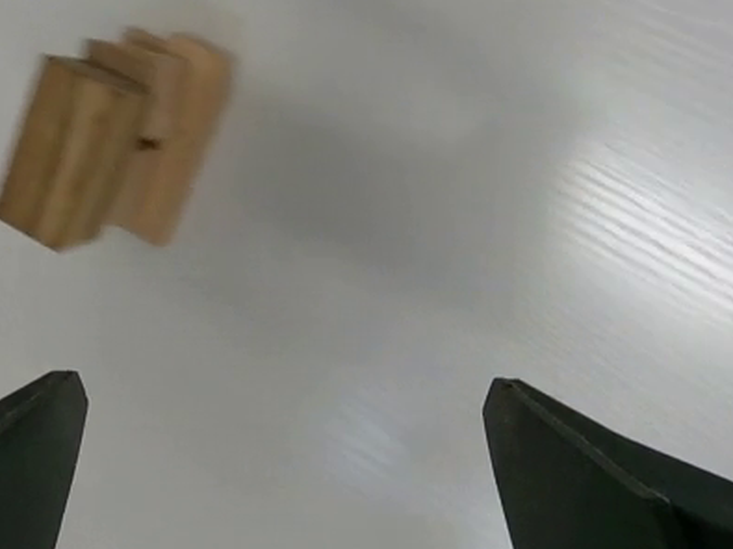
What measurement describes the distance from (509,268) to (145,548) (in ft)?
0.757

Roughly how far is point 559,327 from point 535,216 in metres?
0.047

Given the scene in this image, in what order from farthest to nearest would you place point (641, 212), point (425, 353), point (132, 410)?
point (132, 410)
point (425, 353)
point (641, 212)

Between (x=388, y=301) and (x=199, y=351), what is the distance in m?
0.092

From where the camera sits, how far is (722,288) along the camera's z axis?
29.2cm

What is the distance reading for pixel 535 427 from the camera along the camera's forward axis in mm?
120

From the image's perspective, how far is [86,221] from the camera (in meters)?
0.252

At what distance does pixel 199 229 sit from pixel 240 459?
0.111 metres

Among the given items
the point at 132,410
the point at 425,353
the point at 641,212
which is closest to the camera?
the point at 641,212

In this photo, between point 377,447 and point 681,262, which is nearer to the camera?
point 681,262

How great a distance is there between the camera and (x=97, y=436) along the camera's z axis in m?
0.353

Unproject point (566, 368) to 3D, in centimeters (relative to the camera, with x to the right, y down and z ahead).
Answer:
(8.1, 3.9, 30.8)

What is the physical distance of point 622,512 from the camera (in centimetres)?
9.1

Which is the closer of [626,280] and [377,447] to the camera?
[626,280]

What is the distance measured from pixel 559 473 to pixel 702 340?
0.701ft

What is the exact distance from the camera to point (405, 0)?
0.286 m

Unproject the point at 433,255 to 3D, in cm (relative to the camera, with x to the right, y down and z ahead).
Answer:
(2.7, -0.8, 30.7)

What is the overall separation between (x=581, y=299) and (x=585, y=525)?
0.209 m

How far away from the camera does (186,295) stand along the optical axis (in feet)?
1.077

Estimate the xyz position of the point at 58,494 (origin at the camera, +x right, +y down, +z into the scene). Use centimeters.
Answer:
(-5.6, 4.0, 12.8)

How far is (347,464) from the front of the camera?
334mm

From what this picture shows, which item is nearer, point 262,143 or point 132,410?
point 262,143

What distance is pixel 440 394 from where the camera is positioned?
1.048 feet
